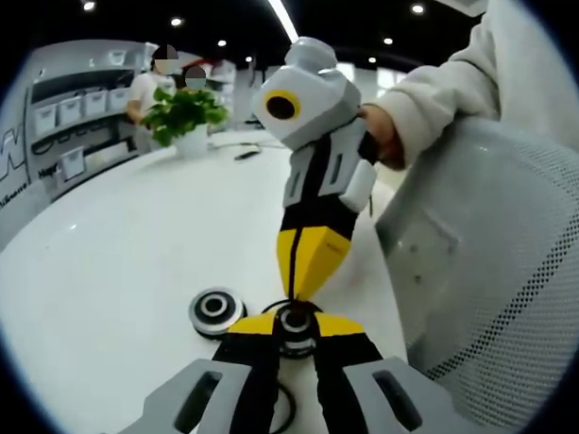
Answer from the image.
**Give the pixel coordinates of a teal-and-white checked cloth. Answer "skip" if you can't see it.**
skip

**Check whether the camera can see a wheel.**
yes

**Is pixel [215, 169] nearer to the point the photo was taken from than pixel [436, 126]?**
no

